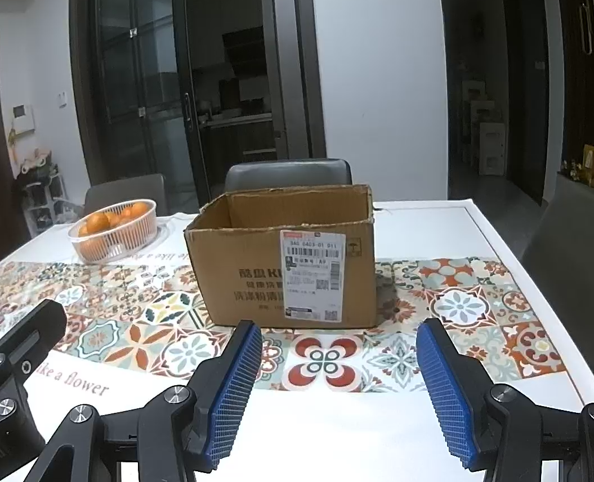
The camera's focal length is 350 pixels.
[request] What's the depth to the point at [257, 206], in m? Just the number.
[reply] 0.54
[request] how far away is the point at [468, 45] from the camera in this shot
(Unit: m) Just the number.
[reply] 3.13
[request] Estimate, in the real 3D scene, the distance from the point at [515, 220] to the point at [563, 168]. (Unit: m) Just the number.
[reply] 0.57
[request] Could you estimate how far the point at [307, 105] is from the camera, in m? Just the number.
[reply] 1.62
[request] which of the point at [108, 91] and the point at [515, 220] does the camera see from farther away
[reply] point at [515, 220]
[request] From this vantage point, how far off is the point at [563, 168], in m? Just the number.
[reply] 1.93
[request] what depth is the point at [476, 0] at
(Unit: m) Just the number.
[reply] 2.76
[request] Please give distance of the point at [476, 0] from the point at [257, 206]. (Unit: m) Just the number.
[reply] 3.95
